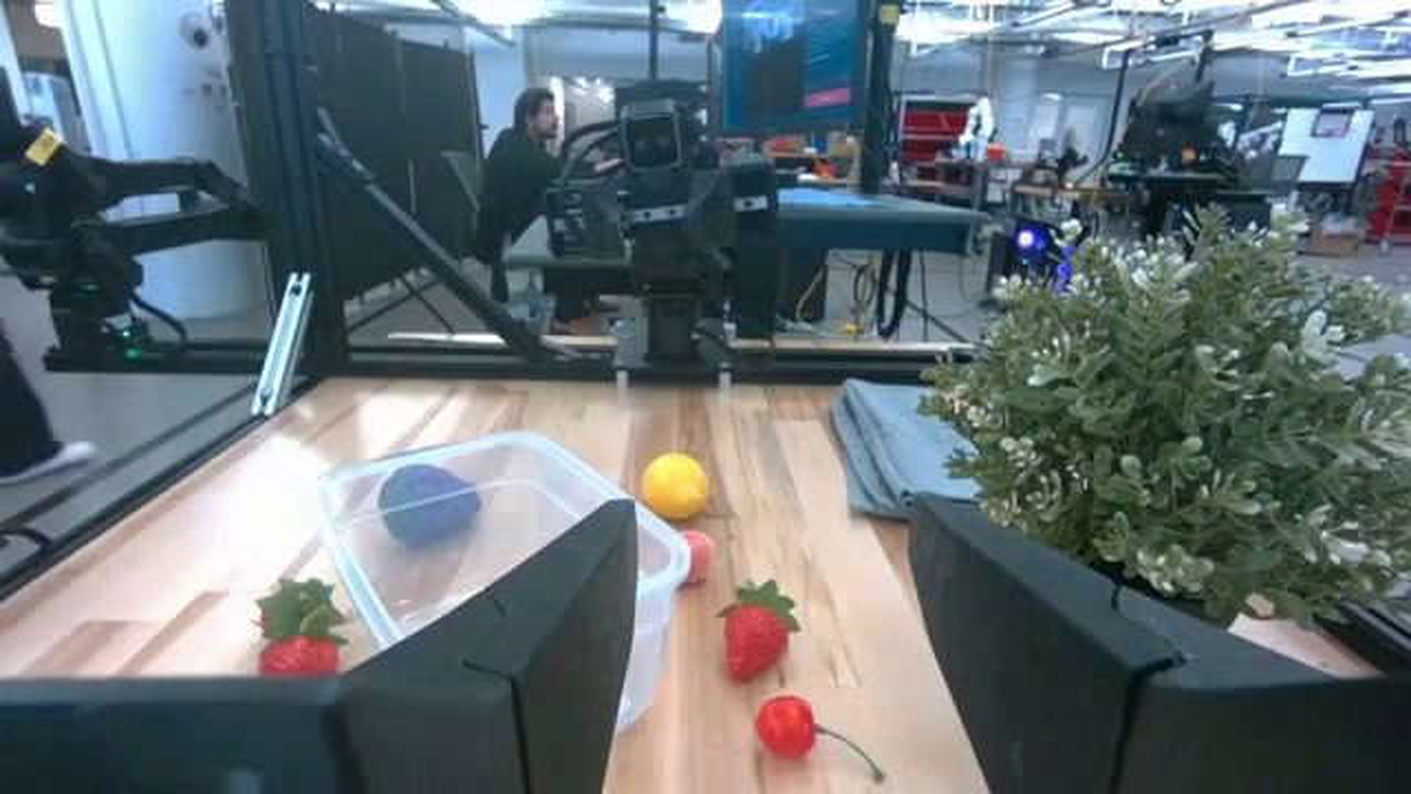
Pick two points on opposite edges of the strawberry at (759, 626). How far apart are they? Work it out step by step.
Physical size ≈ 3.7 cm
Endpoints: (755, 588), (765, 667)
Size in pixels = √((765 − 755)² + (667 − 588)²) = 80 px
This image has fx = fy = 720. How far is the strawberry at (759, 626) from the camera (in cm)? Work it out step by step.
Distance from the camera = focal length × physical size / size in pixels = 720 × 3.7 / 80 = 33.3 cm
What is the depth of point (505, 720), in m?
0.06
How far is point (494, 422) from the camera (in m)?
0.64
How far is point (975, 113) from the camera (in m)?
4.04
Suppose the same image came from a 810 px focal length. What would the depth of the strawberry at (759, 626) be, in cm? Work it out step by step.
Distance from the camera = focal length × physical size / size in pixels = 810 × 3.7 / 80 = 37.5 cm
